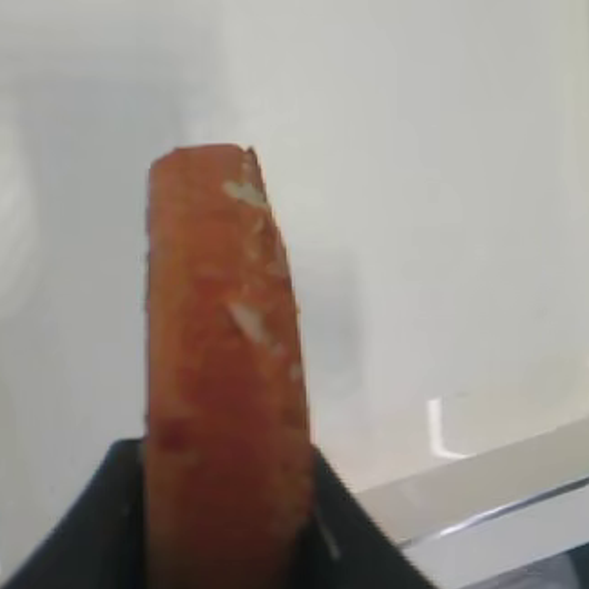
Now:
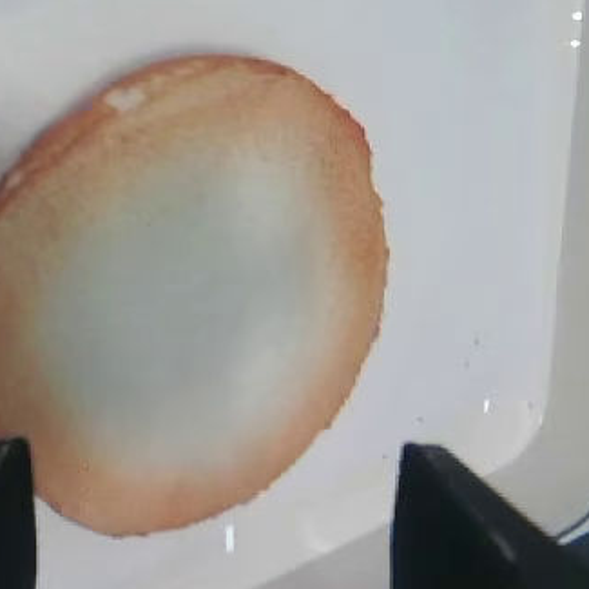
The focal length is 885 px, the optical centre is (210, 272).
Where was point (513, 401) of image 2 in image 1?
[583, 355]
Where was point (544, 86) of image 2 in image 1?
[561, 87]
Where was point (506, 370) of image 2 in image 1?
[570, 326]
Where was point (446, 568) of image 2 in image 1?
on the gripper
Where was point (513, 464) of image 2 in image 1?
out of view
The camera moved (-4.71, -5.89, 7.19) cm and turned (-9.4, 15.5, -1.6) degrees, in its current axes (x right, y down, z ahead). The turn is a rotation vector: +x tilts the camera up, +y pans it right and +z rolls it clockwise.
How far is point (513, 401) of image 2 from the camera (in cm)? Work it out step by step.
Match in image 1: (583, 355)
Lens distortion: small
With the camera's turn undone = (583, 355) rotated by (9.4, -15.5, 1.6) degrees = (323, 214)
Parallax in x = 323 - 513 = -190 px
Pixels from centre = 323 - 210 = 113 px
Depth = (focal length * move right - pixels from centre * move ahead) / parallax = (885 * (-4.71) - 113 * 7.19) / (-190) = (-4168.35 - 812.47) / (-190) = -4980.82 / (-190) = 26.2 cm
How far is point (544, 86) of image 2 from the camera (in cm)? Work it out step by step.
Match in image 1: (561, 87)
Lens distortion: small
With the camera's turn undone = (561, 87) rotated by (9.4, -15.5, 1.6) degrees = (321, -47)
Parallax in x = 321 - 544 = -223 px
Pixels from centre = 321 - 210 = 111 px
Depth = (focal length * move right - pixels from centre * move ahead) / parallax = (885 * (-4.71) - 111 * 7.19) / (-223) = (-4168.35 - 798.09) / (-223) = -4966.44 / (-223) = 22.3 cm
